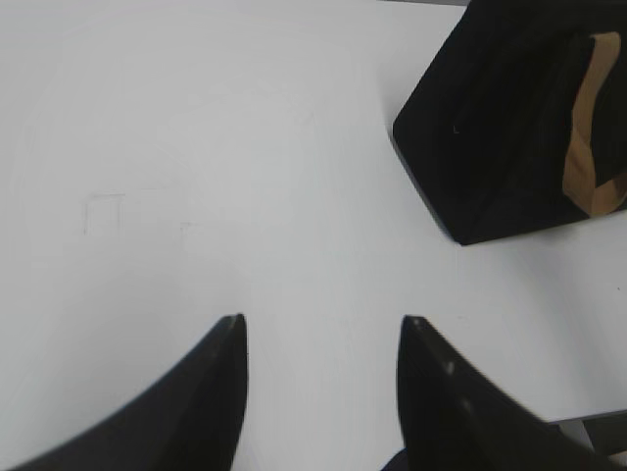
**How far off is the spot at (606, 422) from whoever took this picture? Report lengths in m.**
0.34m

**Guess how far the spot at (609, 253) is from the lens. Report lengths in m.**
0.42m

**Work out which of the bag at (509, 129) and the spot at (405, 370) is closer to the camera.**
The spot at (405, 370)

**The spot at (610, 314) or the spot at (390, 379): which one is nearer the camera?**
The spot at (390, 379)

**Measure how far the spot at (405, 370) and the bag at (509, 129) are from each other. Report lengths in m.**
0.25m

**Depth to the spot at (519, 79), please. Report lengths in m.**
0.30m

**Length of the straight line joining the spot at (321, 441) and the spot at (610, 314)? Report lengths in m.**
0.25m

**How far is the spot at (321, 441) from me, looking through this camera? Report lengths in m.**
0.31m

